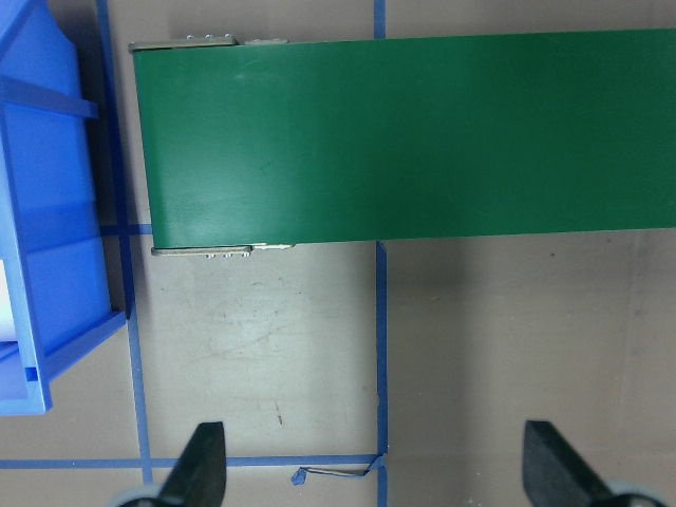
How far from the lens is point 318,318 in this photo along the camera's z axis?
1.540 feet

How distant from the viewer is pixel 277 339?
1.552 feet

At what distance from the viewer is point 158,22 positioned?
0.424m

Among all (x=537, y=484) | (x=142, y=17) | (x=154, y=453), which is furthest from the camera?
(x=154, y=453)

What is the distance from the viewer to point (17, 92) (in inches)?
12.74

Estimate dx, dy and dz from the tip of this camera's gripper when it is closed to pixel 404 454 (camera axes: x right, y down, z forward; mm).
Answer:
(51, 143, 334)

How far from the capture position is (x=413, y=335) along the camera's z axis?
1.550ft

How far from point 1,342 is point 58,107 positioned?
0.227 m

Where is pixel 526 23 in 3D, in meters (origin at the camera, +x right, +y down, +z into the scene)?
(0.161, -0.201, 0.425)

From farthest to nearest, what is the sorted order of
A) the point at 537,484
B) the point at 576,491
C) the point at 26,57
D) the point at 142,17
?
the point at 142,17
the point at 26,57
the point at 537,484
the point at 576,491

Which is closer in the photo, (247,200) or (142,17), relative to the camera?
(247,200)

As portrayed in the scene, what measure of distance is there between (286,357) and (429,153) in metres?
0.237

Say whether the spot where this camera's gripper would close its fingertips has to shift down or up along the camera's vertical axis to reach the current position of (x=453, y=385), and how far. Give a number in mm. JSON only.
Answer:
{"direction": "down", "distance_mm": 70}

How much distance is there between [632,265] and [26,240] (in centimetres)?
50.8

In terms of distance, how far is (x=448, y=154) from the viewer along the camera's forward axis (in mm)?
376

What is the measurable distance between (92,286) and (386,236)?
262 mm

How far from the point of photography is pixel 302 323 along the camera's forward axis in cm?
47.0

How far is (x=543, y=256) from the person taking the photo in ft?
1.508

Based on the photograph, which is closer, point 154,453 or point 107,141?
point 107,141

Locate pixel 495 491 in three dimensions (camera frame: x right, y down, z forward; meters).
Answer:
(0.159, 0.242, 0.501)

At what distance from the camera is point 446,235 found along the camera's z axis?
1.263 feet

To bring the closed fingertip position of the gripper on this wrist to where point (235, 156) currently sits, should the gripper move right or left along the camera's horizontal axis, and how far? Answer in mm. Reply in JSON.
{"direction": "left", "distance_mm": 94}

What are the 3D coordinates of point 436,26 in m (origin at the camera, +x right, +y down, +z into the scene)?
(0.083, -0.198, 0.425)

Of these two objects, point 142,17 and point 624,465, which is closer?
point 142,17

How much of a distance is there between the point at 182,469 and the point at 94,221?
382 millimetres

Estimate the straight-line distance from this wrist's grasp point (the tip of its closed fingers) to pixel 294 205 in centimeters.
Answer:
24.7

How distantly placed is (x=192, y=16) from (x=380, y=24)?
0.534 ft
